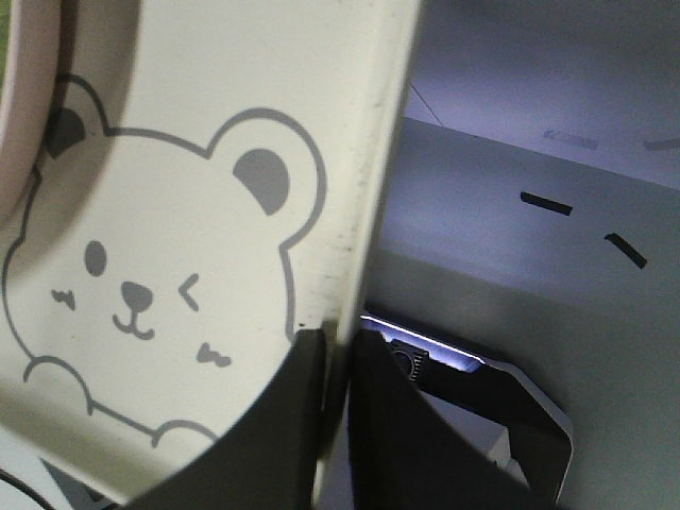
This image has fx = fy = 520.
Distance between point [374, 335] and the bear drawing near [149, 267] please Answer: The 3D distance between point [374, 335] and the bear drawing near [149, 267] comes to 6.6 cm.
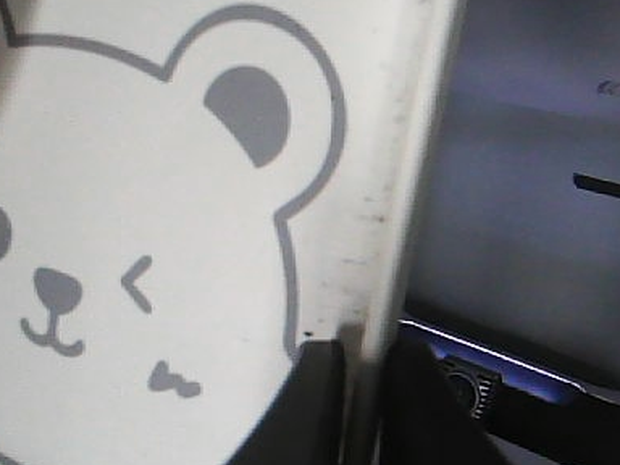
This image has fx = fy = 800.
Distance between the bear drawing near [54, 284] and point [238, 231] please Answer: The 3D distance between the bear drawing near [54, 284] and point [238, 231] comes to 3.9 cm.
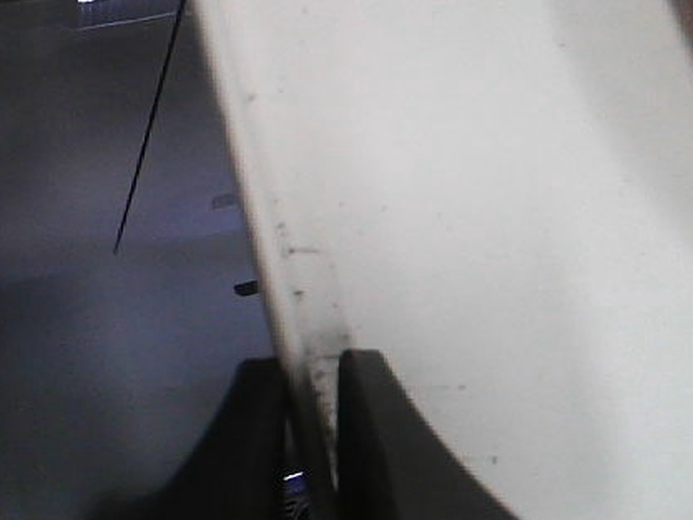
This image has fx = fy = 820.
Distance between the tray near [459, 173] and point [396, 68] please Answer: The 3D distance between the tray near [459, 173] and point [396, 68] comes to 2.1 cm.
